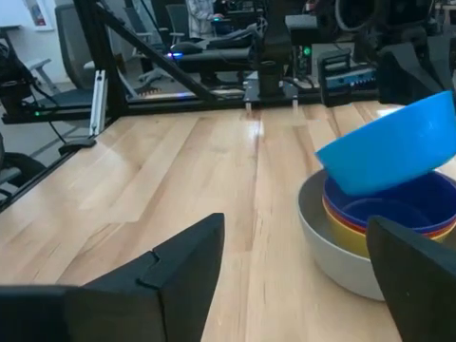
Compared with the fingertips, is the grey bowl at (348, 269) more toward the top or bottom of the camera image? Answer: bottom
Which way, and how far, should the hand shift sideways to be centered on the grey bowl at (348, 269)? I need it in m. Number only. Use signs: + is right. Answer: +0.048
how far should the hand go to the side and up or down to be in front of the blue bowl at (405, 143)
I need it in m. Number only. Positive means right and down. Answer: +0.071, -0.006
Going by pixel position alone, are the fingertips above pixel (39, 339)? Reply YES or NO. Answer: YES
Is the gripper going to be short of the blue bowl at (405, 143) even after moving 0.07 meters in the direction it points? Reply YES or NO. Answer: YES
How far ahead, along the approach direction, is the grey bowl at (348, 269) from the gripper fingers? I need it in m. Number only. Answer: 0.103
